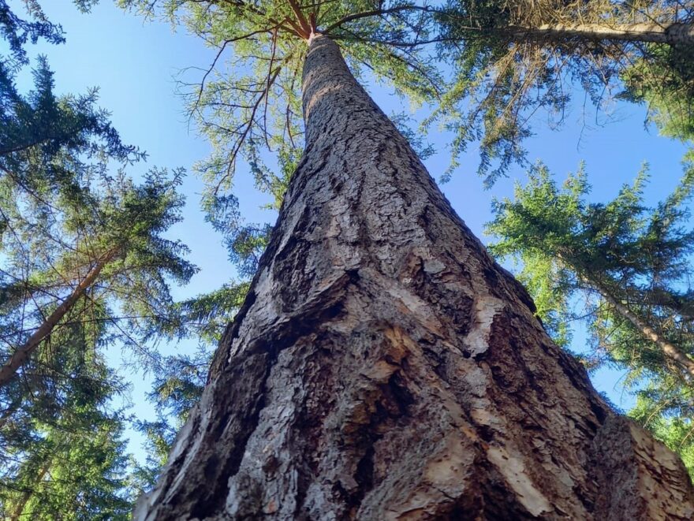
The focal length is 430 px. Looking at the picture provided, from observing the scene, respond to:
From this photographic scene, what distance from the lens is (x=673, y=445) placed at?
32.6 ft

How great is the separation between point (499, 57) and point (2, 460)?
35.2 ft

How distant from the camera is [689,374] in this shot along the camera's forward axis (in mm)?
7016

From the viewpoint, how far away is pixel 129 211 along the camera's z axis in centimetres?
818

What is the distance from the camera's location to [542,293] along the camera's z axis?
8930 millimetres

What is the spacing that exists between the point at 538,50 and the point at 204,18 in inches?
223

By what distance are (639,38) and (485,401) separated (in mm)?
6260

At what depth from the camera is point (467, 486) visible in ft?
2.67

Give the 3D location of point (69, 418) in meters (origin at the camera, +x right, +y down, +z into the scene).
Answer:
(-4.72, 2.68, 7.40)

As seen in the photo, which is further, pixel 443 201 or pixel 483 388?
pixel 443 201

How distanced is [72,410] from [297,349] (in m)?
8.04

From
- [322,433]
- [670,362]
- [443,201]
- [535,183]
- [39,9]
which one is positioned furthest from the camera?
[535,183]

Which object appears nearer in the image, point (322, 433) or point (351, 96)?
point (322, 433)

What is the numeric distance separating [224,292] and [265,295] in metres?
5.51

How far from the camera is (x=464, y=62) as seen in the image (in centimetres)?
804

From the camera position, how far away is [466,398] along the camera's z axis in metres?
1.08

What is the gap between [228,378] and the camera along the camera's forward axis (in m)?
1.25

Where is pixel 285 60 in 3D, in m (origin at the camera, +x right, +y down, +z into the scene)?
(-1.34, -4.34, 9.42)

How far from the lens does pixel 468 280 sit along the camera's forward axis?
1.52 meters

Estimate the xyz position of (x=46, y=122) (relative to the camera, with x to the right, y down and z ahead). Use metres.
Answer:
(-4.48, -2.06, 6.49)

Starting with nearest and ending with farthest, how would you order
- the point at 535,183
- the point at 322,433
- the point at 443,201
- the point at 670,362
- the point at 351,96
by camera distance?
the point at 322,433
the point at 443,201
the point at 351,96
the point at 670,362
the point at 535,183

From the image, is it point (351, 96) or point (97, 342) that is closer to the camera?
point (351, 96)

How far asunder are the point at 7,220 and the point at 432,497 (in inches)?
309
